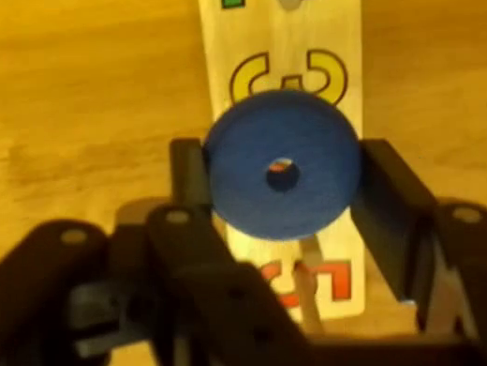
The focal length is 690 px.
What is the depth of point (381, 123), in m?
0.26
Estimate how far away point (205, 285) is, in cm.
9.8
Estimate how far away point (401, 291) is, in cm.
14.1
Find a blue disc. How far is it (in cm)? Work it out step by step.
Pixel: (282, 144)
Edge pixels: (275, 91), (293, 238)
Size in pixels = sqrt((293 - 275)^2 + (238 - 91)^2) = 148 px
Physical size: about 3.5 cm
Distance from the camera = focal length * physical size / size in pixels = 690 * 3.5 / 148 = 16.3 cm
